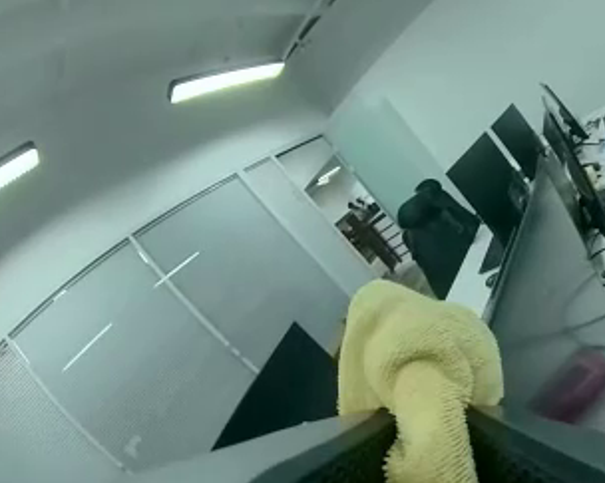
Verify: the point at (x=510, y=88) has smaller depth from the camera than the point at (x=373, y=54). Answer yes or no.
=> yes
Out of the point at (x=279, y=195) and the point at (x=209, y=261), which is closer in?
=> point at (x=209, y=261)
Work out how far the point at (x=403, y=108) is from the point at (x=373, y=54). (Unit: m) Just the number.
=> 0.8
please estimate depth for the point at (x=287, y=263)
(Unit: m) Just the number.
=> 3.0
